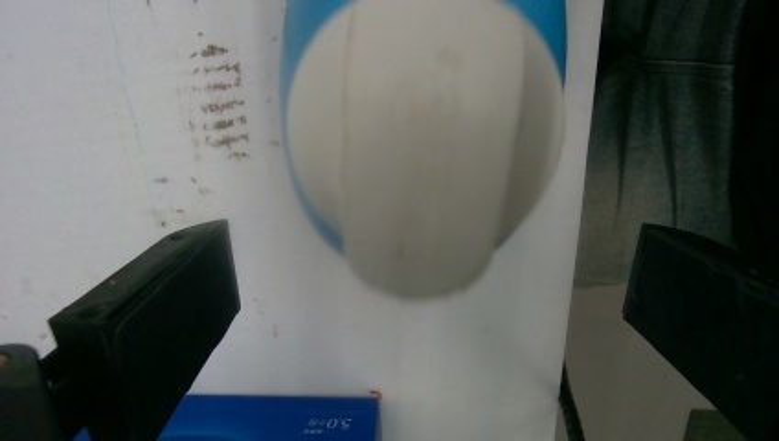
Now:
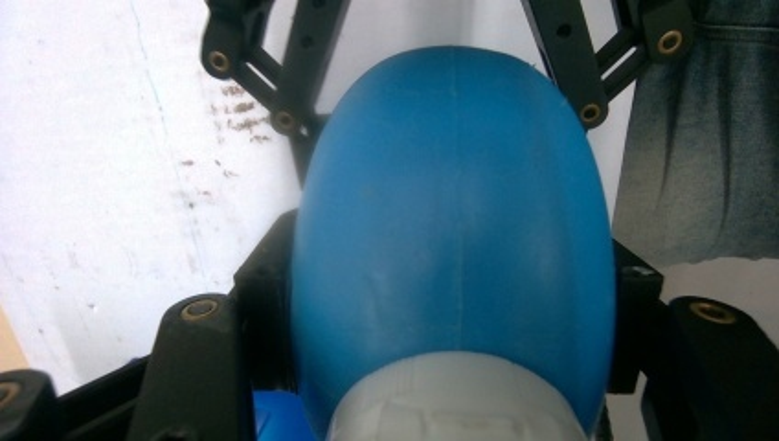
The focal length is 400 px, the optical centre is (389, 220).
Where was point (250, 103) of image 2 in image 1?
[230, 121]
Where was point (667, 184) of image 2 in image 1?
[623, 202]
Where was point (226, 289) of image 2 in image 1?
hidden
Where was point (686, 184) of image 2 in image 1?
[639, 201]
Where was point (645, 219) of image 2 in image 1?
[605, 235]
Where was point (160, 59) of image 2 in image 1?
[138, 76]
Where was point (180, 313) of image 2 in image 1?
moved
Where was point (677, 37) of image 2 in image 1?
moved
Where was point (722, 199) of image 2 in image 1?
[671, 214]
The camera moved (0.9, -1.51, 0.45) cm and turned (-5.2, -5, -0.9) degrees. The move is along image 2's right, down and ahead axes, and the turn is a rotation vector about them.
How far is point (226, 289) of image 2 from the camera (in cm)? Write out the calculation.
In image 1: hidden, so can't triangulate
Estimated depth ≈ 31.5 cm
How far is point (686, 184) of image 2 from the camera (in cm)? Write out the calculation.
In image 1: (639, 201)
Lens distortion: small
With the camera's turn undone = (639, 201) rotated by (5.2, 5, 0.9) degrees = (693, 167)
Parallax in y = 167 − 184 = -17 px
Pixels from centre = 167 − 220 = -53 px
Depth = (focal length × move down − pixels from centre × move ahead) ÷ parallax = (400 × (-1.51) − (-53) × 0.45) ÷ (-17) = (-604 − (-23.85)) ÷ (-17) = -580.15 ÷ (-17) = 34.1 cm
